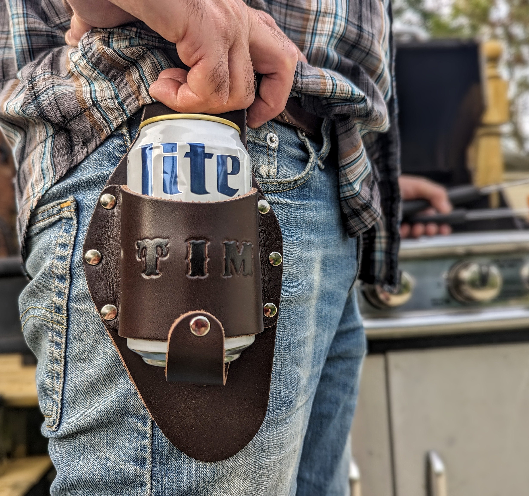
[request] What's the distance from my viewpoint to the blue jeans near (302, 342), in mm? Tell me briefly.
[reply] The distance from the camera to the blue jeans near (302, 342) is 342 mm.
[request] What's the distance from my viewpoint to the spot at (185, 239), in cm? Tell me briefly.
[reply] The spot at (185, 239) is at a depth of 28.4 cm.
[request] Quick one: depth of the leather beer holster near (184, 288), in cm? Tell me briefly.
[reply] The range from the camera to the leather beer holster near (184, 288) is 28.4 cm.
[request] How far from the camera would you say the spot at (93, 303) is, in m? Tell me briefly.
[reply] In camera coordinates, the spot at (93, 303) has a depth of 0.306 m.
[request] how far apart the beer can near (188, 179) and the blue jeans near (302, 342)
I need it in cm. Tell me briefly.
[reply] From the beer can near (188, 179) to the blue jeans near (302, 342) it is 11.9 cm.
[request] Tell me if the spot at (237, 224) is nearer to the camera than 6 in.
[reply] No.
